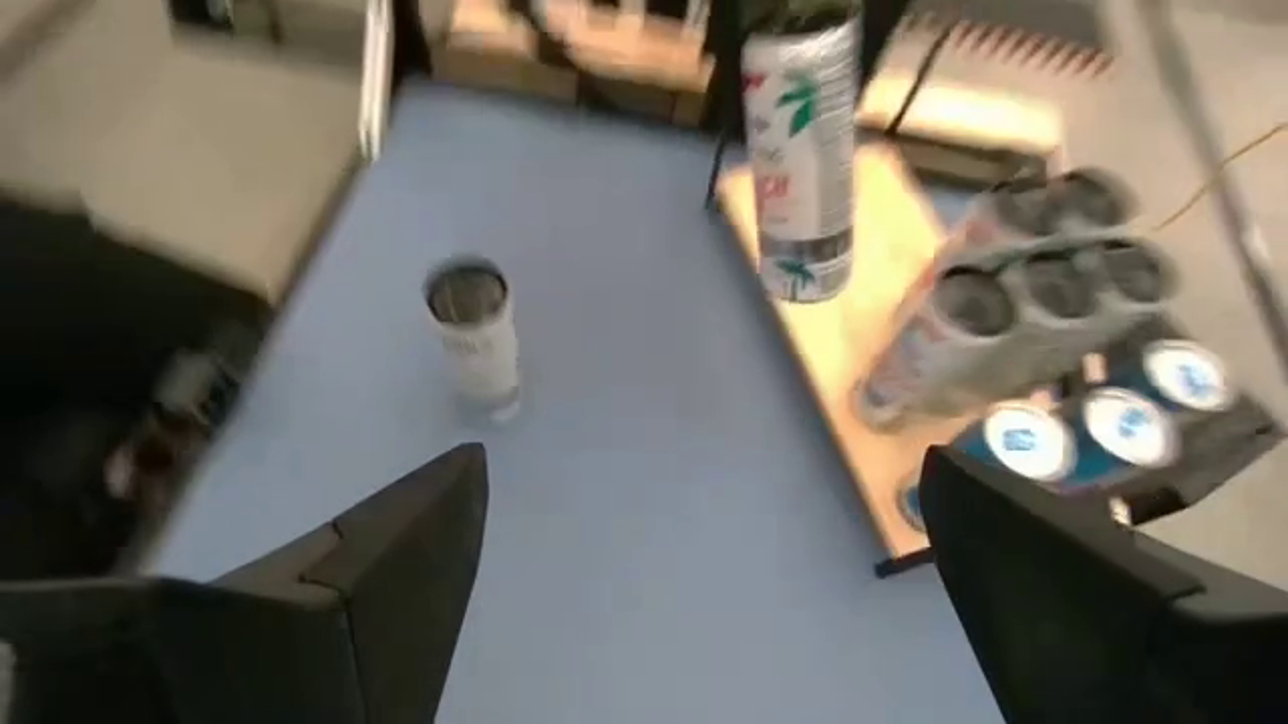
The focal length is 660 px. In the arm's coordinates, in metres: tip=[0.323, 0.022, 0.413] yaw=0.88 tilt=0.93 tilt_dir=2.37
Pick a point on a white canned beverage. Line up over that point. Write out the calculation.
White canned beverage: at (467, 288)
Spot straight below the gripper: (612, 706)
Gap right in the picture ≈ -0.109 m
Gap up in the picture ≈ 0.231 m
Picture right, in the arm's axes = (cos(yaw), sin(yaw)) = (cos(0.88), sin(0.88)) = (0.637, 0.771)
Picture up, in the arm's axes = (-sin(yaw), cos(yaw)) = (-0.771, 0.637)
Move = gap right × picture right + gap up × picture up = -0.109 × (0.637, 0.771) + 0.231 × (-0.771, 0.637) = (-0.248, 0.063) m
New position = tip + move = (0.323, 0.022) + (-0.248, 0.063) = (0.075, 0.085) m
Length of the move = √((-0.248)² + 0.063²) = 0.256 m
Lined up before the move (within 0.02 m)? 0.256 ≥ 0.02, so no
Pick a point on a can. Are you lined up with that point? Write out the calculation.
Can: at (928, 379)
Spot straight below the gripper: (612, 706)
Gap right in the picture ≈ 0.203 m
Gap up in the picture ≈ 0.189 m
Picture right, in the arm's axes = (cos(yaw), sin(yaw)) = (cos(0.88), sin(0.88)) = (0.637, 0.771)
Picture up, in the arm's axes = (-sin(yaw), cos(yaw)) = (-0.771, 0.637)
Move = gap right × picture right + gap up × picture up = 0.203 × (0.637, 0.771) + 0.189 × (-0.771, 0.637) = (-0.016, 0.277) m
New position = tip + move = (0.323, 0.022) + (-0.016, 0.277) = (0.307, 0.299) m
Length of the move = √((-0.016)² + 0.277²) = 0.277 m
Lined up (within 0.02 m)? 0.277 ≥ 0.02, so no
